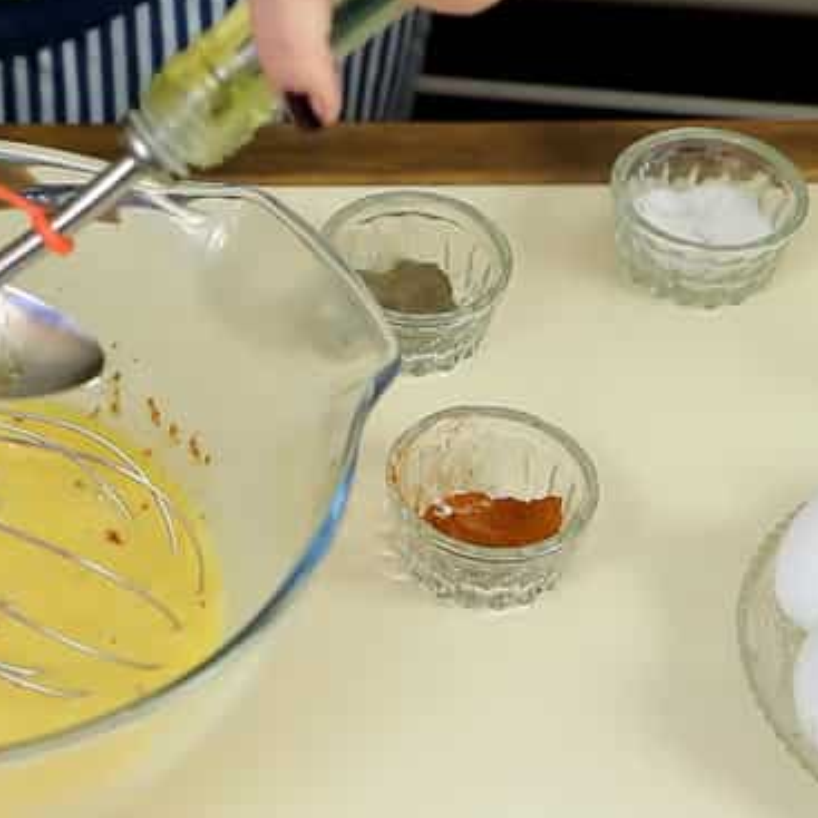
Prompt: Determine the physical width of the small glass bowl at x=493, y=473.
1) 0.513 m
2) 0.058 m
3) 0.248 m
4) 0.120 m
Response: 2)

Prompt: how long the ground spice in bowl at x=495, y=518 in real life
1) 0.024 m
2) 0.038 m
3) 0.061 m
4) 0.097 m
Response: 2)

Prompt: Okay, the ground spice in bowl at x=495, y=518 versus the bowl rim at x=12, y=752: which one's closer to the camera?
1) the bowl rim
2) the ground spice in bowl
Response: 1)

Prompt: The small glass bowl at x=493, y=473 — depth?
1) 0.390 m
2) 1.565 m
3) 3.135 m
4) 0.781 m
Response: 4)

